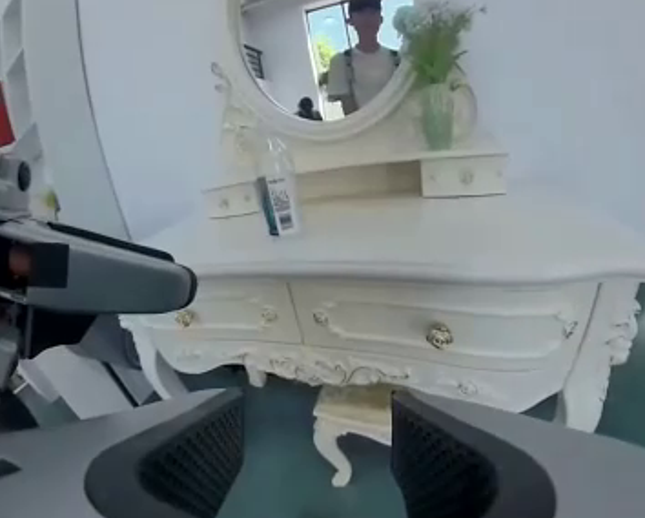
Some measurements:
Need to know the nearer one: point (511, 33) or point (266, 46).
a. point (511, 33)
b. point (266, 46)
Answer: a
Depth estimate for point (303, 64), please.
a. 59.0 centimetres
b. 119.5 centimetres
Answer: a
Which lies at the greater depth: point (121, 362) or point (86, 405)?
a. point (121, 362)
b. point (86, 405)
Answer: b
